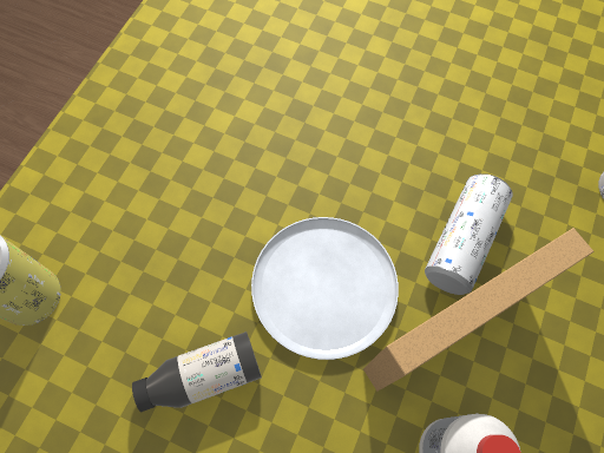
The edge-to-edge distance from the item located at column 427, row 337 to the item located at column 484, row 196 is 0.6 cm.
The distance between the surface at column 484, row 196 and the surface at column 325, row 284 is 20.0 cm.
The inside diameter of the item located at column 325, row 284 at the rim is 15.8 cm.
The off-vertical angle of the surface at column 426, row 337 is 90 deg.
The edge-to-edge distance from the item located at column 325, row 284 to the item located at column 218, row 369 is 1.9 cm.
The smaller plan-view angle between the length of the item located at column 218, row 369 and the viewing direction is 67 deg.
